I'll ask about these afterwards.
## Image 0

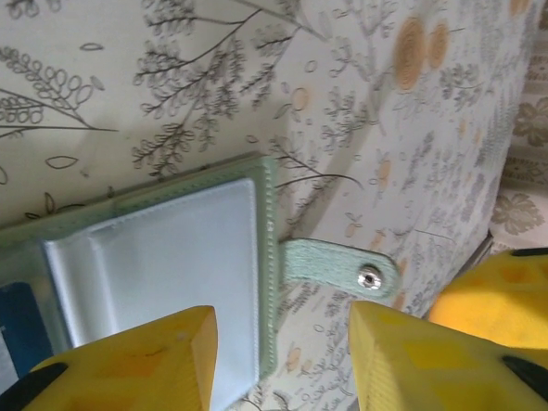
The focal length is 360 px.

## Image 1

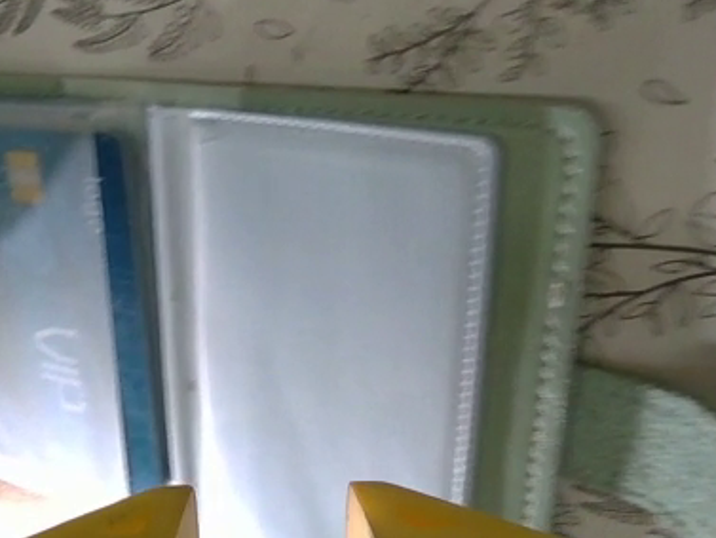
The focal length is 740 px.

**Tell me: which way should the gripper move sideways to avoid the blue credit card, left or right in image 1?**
Right.

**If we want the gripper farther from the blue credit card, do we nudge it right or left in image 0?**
Right.

